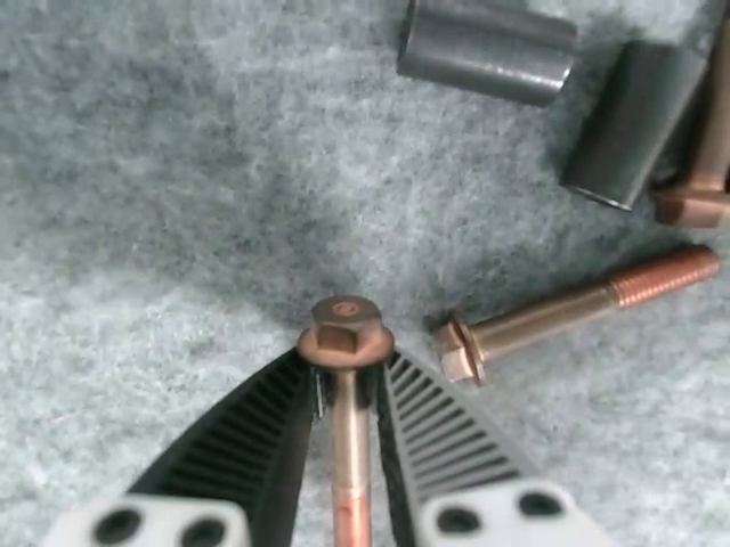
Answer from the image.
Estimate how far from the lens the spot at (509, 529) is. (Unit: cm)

About 6.9 cm.

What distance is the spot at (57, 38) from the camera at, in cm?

About 11.5 cm.

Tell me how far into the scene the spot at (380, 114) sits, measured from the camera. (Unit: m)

About 0.121 m.

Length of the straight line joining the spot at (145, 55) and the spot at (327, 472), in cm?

About 11.8 cm.

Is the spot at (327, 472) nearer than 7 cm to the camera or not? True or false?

False.

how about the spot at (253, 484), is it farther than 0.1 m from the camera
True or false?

False.

